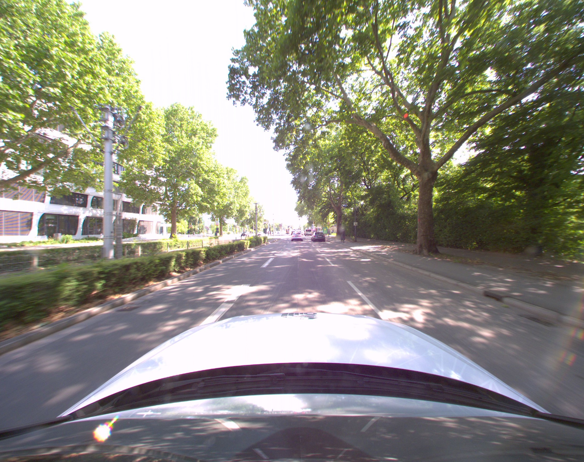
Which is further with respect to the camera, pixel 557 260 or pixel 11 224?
pixel 11 224

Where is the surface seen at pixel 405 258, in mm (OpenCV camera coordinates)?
(5524, 1444, 11014)

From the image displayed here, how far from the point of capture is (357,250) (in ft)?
55.6

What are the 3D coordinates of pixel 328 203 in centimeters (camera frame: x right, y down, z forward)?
(742, -593, 4939)

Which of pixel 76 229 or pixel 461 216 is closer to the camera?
pixel 461 216

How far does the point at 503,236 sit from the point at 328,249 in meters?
10.9

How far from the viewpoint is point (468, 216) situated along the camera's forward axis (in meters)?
13.1

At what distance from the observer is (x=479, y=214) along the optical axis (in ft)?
40.4

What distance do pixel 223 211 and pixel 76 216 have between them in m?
28.1

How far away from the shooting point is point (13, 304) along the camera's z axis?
347 cm

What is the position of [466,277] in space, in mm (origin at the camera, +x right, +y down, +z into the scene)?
(5223, 1430, 6696)

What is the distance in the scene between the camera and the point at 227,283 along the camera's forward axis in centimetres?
665

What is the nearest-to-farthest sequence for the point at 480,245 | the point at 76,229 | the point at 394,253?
1. the point at 394,253
2. the point at 480,245
3. the point at 76,229

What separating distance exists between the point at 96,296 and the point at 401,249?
16.4 meters

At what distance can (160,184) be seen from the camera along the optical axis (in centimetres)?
3468

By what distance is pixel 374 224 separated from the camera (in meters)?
29.0

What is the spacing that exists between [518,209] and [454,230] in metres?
4.43

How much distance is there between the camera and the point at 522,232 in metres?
10.9

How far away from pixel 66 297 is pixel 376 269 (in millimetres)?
8895

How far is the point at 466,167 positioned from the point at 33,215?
154ft

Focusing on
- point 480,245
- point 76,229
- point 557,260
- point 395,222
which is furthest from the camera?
point 76,229

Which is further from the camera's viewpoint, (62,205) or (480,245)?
(62,205)

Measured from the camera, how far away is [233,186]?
194 ft
